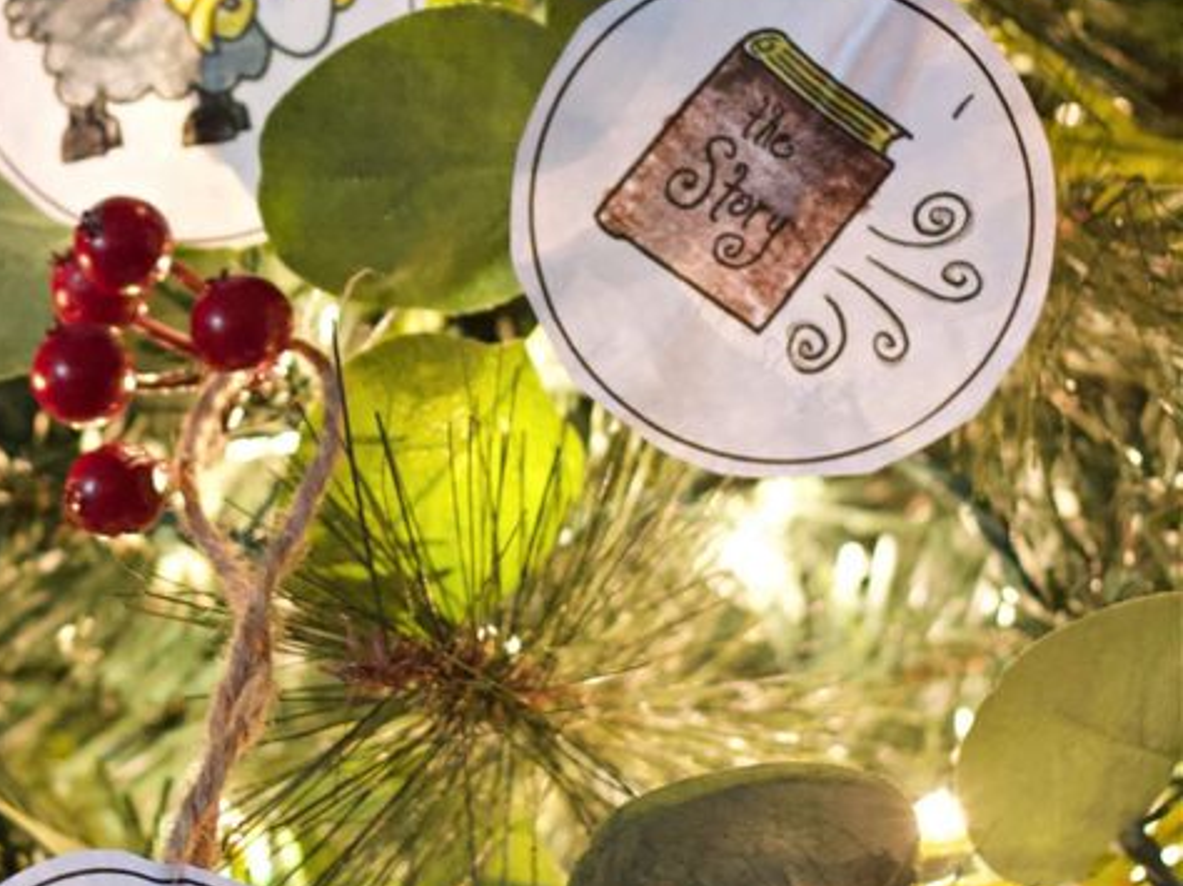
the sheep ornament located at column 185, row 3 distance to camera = 52 centimeters
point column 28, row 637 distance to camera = 61 centimeters
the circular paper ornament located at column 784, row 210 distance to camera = 47 centimeters
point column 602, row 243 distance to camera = 47 centimeters
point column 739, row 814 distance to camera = 47 centimeters
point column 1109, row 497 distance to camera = 54 centimeters
